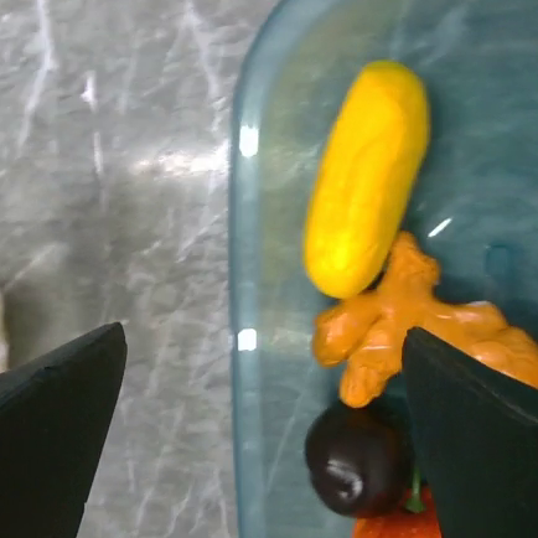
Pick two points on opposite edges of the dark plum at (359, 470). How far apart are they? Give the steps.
Real span: about 5.8 cm
Edges: (356, 409), (363, 517)
Span in the image = sqrt((363 - 356)^2 + (517 - 409)^2) = 108 px
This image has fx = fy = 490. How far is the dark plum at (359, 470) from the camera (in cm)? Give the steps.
Depth = focal length * real span / span in the image = 490 * 5.8 / 108 = 26.3 cm
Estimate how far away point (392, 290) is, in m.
0.266
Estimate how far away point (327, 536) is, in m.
0.340
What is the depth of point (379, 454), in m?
0.259
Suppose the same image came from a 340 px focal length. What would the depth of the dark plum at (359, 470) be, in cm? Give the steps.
Depth = focal length * real span / span in the image = 340 * 5.8 / 108 = 18.3 cm
